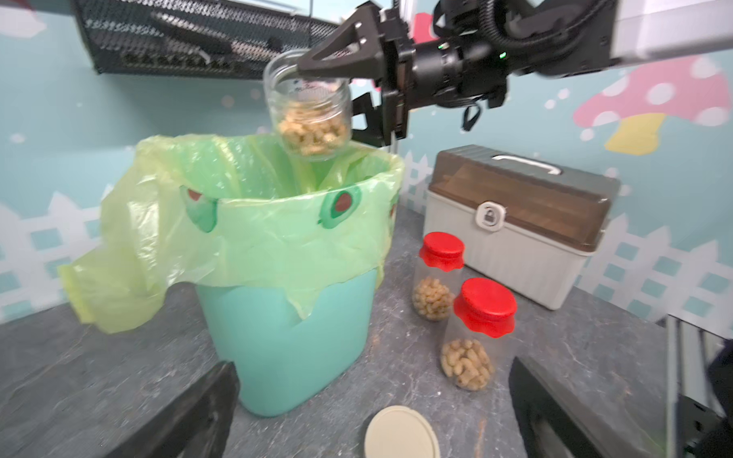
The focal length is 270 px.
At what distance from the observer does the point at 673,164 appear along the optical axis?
463 millimetres

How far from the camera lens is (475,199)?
549mm

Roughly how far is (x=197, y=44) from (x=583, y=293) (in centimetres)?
77.4

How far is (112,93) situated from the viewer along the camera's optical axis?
1.398 feet

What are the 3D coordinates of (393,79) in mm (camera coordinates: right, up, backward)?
(25, 131, -252)

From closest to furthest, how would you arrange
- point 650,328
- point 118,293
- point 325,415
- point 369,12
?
point 118,293, point 369,12, point 325,415, point 650,328

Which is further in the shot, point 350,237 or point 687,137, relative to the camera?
point 687,137

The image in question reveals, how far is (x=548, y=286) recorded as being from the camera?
49.0 centimetres

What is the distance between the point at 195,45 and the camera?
1.119ft

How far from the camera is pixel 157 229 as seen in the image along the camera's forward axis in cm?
19.7

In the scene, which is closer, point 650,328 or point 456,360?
point 456,360

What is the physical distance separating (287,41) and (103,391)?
51.0cm

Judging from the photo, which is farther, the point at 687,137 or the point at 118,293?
the point at 687,137

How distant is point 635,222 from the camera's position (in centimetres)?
51.8

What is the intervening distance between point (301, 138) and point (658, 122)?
0.618 metres

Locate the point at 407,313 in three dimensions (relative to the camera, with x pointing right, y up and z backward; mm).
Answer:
(71, -137, -472)

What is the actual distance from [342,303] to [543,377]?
0.223 m

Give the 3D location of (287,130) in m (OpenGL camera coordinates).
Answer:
(-0.075, 0.088, -0.259)

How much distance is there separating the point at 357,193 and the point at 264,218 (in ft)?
0.257

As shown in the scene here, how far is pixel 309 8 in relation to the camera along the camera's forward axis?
560 millimetres

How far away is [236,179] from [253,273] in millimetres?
180

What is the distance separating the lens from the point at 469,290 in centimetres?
33.3

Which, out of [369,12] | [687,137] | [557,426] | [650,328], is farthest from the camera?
[650,328]
